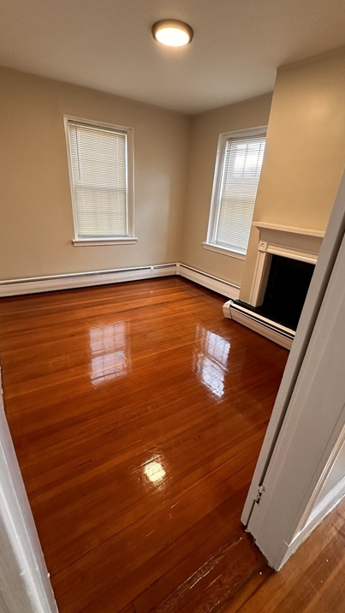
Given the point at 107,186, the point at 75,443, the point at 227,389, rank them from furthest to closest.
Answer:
the point at 107,186 > the point at 227,389 > the point at 75,443

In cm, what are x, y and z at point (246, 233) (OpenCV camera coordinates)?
(98, -96, 356)

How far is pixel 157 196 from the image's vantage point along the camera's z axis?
413 centimetres

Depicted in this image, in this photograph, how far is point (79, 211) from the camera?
3653mm

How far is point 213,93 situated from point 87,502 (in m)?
3.89

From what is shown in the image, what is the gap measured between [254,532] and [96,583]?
2.18 feet

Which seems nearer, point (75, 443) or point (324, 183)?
point (75, 443)

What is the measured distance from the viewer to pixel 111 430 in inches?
65.1

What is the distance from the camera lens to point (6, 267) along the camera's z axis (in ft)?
11.0

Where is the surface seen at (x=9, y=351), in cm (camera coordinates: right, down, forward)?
(-143, 40, 237)

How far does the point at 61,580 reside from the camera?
1.01 m

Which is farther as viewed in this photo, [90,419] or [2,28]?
[2,28]

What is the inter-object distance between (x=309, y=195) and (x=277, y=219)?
0.35 meters

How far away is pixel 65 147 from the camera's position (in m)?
3.27

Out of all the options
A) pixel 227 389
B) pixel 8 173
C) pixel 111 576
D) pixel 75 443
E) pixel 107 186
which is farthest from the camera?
pixel 107 186

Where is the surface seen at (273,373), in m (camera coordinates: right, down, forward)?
(0.87, 0.58, 2.28)

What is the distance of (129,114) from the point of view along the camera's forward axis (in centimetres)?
351

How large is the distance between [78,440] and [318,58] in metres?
3.32

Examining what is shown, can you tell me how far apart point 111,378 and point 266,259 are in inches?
79.0

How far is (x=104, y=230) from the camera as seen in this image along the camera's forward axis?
12.9 ft

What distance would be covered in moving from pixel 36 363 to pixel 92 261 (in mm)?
2010

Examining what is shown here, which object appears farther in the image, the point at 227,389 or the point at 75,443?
the point at 227,389

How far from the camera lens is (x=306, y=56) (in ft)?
7.23
